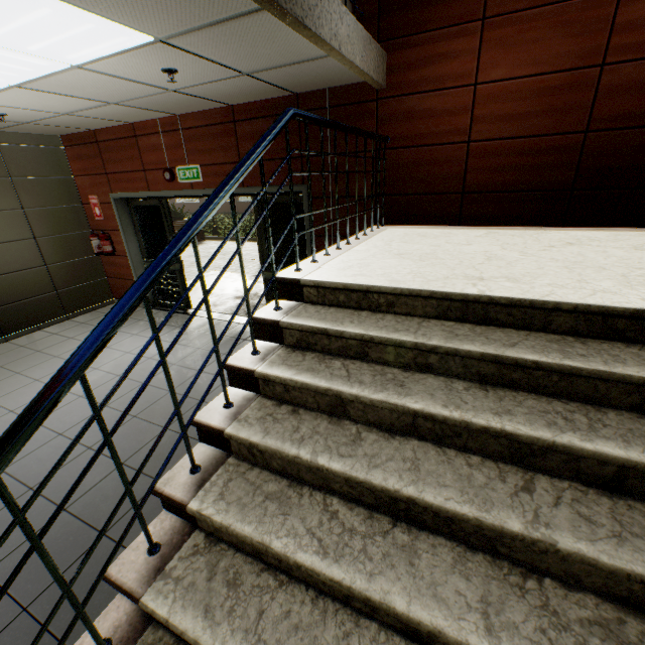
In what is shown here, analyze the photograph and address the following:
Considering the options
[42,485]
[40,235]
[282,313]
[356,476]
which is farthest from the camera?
[40,235]

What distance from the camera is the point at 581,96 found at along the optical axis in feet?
9.57

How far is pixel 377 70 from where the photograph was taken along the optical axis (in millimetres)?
3217

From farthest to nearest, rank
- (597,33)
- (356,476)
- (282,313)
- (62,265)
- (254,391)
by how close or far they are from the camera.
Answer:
(62,265)
(597,33)
(282,313)
(254,391)
(356,476)

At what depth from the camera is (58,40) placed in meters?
2.22

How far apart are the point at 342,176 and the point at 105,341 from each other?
145 inches

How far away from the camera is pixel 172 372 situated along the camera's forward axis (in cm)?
445

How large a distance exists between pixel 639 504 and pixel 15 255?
8051 mm

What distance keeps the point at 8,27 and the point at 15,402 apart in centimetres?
390

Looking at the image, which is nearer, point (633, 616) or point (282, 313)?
point (633, 616)

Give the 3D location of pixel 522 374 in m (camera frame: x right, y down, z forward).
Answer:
(0.91, 0.24, 1.46)

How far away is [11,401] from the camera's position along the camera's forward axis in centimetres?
400

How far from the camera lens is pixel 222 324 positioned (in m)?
5.90

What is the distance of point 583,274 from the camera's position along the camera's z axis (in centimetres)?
188

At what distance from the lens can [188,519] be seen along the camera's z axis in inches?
60.1

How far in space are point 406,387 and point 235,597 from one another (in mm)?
1097

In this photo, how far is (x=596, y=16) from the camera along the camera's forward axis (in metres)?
2.70

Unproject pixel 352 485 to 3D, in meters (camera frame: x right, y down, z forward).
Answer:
(0.13, 0.69, 1.38)

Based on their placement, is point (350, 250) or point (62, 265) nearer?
point (350, 250)

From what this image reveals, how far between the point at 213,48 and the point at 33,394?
14.7ft

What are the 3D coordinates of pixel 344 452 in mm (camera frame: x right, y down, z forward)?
(96, 574, 1430)

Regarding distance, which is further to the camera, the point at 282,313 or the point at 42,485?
the point at 282,313

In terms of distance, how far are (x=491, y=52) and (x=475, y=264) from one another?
240cm
